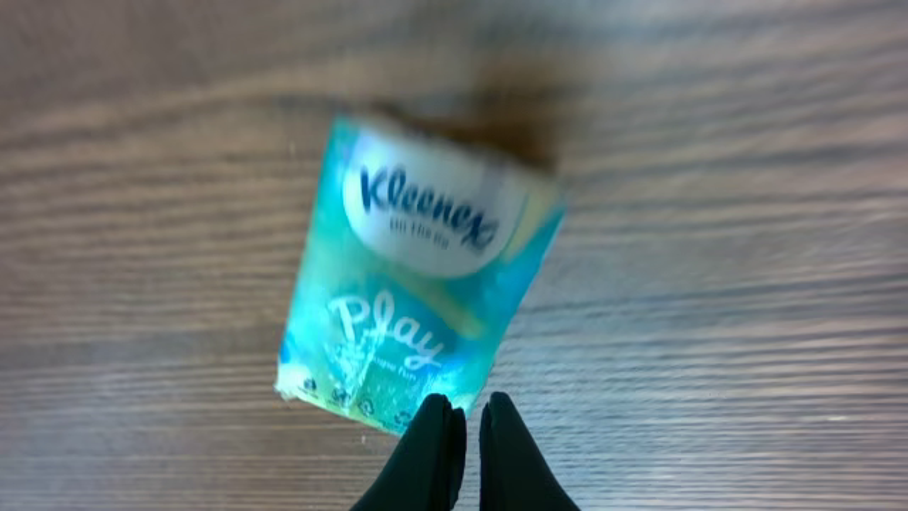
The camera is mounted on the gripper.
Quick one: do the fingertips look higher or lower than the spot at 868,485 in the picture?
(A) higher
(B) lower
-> A
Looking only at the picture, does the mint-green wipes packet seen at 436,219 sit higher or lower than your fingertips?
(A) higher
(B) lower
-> A
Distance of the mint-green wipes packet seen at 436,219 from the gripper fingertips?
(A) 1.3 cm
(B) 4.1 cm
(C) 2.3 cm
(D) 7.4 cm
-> B
